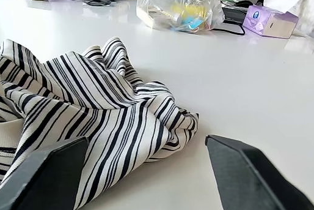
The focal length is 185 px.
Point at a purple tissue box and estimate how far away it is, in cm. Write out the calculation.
Location: (269, 22)
Edge pixels: (245, 17), (293, 28)
Span in pixels = √((293 - 245)² + (28 - 17)²) = 49 px
Actual span ≈ 14.7 cm
Depth = focal length × actual span / span in pixels = 185 × 14.7 / 49 = 55.5 cm
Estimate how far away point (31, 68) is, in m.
0.167
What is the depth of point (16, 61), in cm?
16.1
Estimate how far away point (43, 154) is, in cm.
7.1
